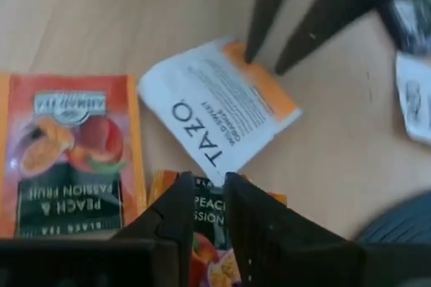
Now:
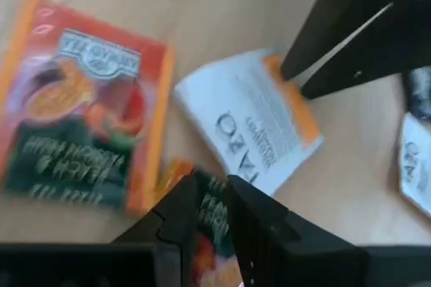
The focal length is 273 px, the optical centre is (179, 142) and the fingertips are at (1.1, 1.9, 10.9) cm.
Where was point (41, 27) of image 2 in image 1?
[17, 96]
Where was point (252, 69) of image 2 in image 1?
[207, 59]
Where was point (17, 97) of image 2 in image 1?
[12, 161]
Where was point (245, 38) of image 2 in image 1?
[200, 35]
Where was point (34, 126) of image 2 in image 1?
[30, 181]
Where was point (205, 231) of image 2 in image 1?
[201, 229]
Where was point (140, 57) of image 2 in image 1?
[105, 95]
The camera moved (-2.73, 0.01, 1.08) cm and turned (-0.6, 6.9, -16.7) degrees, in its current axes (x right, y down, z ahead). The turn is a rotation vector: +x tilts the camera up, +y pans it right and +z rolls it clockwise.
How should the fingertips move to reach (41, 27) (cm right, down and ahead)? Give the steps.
In image 1: (17, 96)
Lens distortion: small
Corrected for the turn = (17, 96) rotated by (0.6, -6.9, 16.7) degrees = (-8, 36)
Shift in x = -8 − 41 = -49 px
Pixels from centre = -8 − 179 = -187 px
Depth = (focal length × move right − pixels from centre × move ahead) ÷ shift = (273 × (-2.73) − (-187) × 1.08) ÷ (-49) = (-745.29 − (-201.96)) ÷ (-49) = -543.33 ÷ (-49) = 11.1 cm
Right of the camera = (x − centre x) × depth ÷ focal length = (41 − 179) × 11.1 ÷ 273 = -5.6 cm
Down from the camera = (y − centre y) × depth ÷ focal length = (27 − 142) × 11.1 ÷ 273 = -4.7 cm
From the fingertips = (right, down, depth) − fingertips = (-5.6, -4.7, 11.1) − (1.1, 1.9, 10.9) = (-6.7, -6.6, 0.2) cm
If I closed now, would that point be between the fingertips? no
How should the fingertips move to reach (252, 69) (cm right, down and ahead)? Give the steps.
In image 1: (207, 59)
Lens distortion: small
Corrected for the turn = (207, 59) rotated by (0.6, -6.9, 16.7) degrees = (197, 64)
Shift in x = 197 − 252 = -55 px
Pixels from centre = 197 − 179 = 18 px
Depth = (focal length × move right − pixels from centre × move ahead) ÷ shift = (273 × (-2.73) − 18 × 1.08) ÷ (-55) = (-745.29 − 19.44) ÷ (-55) = -764.73 ÷ (-55) = 13.9 cm
Right of the camera = (x − centre x) × depth ÷ focal length = (252 − 179) × 13.9 ÷ 273 = 3.7 cm
Down from the camera = (y − centre y) × depth ÷ focal length = (69 − 142) × 13.9 ÷ 273 = -3.7 cm
From the fingertips = (right, down, depth) − fingertips = (3.7, -3.7, 13.9) − (1.1, 1.9, 10.9) = (2.6, -5.6, 3.0) cm
If I closed now, would that point be between the fingertips? no
